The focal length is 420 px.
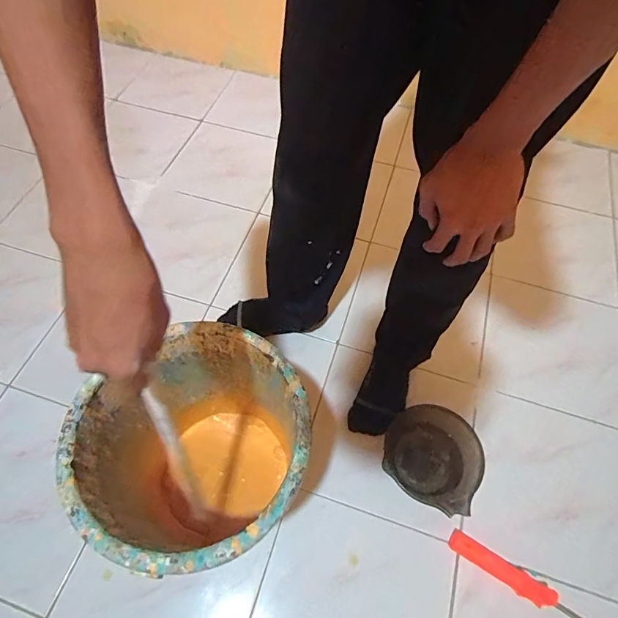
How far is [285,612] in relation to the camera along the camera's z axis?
655mm

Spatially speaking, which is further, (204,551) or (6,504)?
(6,504)

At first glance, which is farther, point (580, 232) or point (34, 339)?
point (580, 232)

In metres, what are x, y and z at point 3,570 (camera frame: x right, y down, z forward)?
(-0.490, 0.419, 0.666)

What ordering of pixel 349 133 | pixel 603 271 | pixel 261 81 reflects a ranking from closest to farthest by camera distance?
pixel 349 133 → pixel 603 271 → pixel 261 81

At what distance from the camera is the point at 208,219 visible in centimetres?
106.9

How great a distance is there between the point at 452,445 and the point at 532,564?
9.26 inches

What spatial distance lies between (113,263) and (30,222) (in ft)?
3.163

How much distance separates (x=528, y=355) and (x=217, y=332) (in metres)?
0.702

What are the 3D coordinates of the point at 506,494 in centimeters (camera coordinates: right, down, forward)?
(37.5, 35.3, 78.9)

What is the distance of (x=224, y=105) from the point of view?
132.5 centimetres

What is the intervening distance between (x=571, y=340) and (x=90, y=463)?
96.7 centimetres

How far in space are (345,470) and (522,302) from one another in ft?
1.903

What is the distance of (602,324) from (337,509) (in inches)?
28.65

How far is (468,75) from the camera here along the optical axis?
462 mm

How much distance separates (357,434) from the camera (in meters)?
0.793

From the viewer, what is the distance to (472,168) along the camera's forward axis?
0.416 m

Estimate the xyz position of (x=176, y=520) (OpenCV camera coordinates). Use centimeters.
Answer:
(-21.6, 34.5, 67.7)

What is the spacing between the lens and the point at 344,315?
0.932 meters

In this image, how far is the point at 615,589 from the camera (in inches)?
27.19

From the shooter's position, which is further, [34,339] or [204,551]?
[34,339]

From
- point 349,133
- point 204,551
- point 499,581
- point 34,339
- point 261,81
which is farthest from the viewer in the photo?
point 261,81

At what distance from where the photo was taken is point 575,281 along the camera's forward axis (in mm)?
1029
